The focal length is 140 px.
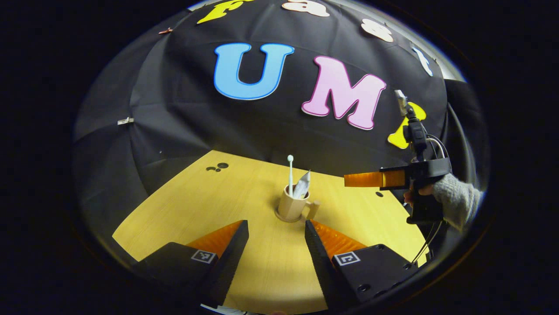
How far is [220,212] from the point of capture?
1.201 ft

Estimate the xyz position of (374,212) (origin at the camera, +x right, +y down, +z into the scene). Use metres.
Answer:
(0.419, 0.261, 0.472)

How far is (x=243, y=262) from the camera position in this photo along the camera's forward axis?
0.23 meters

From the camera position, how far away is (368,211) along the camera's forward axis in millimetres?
479

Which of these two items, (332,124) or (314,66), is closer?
(314,66)

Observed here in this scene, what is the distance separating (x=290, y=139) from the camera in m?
0.64

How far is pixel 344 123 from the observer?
21.92 inches

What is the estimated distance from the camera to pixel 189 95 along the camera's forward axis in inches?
19.59

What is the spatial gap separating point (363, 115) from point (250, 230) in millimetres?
671

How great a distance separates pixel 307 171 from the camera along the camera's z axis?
2.399ft

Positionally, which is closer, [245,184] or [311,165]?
[245,184]

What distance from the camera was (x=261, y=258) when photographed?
0.25 meters

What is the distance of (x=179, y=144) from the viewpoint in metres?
0.60

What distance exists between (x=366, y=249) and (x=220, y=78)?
683 millimetres

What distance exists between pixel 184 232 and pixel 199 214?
0.287ft

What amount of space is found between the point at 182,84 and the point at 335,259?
807 millimetres

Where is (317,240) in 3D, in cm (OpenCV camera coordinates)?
(3.4, 8.0, 10.1)

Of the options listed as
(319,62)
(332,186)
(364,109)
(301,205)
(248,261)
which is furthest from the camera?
(332,186)

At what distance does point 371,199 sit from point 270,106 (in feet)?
2.28

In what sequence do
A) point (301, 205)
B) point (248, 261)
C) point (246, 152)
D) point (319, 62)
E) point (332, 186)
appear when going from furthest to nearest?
point (246, 152) → point (332, 186) → point (319, 62) → point (301, 205) → point (248, 261)

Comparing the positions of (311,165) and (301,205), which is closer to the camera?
(301,205)

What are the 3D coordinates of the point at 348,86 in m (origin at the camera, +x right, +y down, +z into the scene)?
(0.291, -0.354, 0.458)

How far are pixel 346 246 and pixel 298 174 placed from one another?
0.61 m
